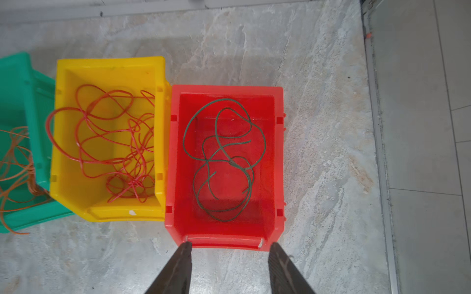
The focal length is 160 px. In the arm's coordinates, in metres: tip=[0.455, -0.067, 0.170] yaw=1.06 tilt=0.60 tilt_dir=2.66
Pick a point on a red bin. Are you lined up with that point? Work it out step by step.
Red bin: pixel (224, 242)
Where the gripper would land if lowered vertically: (230, 206)
Offset right in the picture ≈ -0.008 m
Offset up in the picture ≈ -0.035 m
Picture right, in the arm's axes = (cos(yaw), sin(yaw)) = (cos(1.06), sin(1.06)) = (0.489, 0.872)
Picture up, in the arm's axes = (-sin(yaw), cos(yaw)) = (-0.872, 0.489)
Move = offset right × picture right + offset up × picture up = -0.008 × (0.489, 0.872) + (-0.035) × (-0.872, 0.489) = (0.027, -0.024) m
Target = tip + move = (0.455, -0.067) + (0.027, -0.024) = (0.482, -0.091) m
Length of the move = √(0.027² + (-0.024)²) = 0.036 m
Lined up (within 0.02 m)? 0.036 ≥ 0.02, so no
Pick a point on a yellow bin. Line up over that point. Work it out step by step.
Yellow bin: pixel (109, 214)
Where the gripper would land if lowered vertically: (230, 206)
Offset right in the picture ≈ -0.156 m
Offset up in the picture ≈ -0.005 m
Picture right, in the arm's axes = (cos(yaw), sin(yaw)) = (cos(1.06), sin(1.06)) = (0.489, 0.872)
Picture up, in the arm's axes = (-sin(yaw), cos(yaw)) = (-0.872, 0.489)
Move = offset right × picture right + offset up × picture up = -0.156 × (0.489, 0.872) + (-0.005) × (-0.872, 0.489) = (-0.072, -0.138) m
Target = tip + move = (0.455, -0.067) + (-0.072, -0.138) = (0.383, -0.205) m
Length of the move = √((-0.072)² + (-0.138)²) = 0.156 m
Lined up already (within 0.02 m)? 0.156 ≥ 0.02, so no
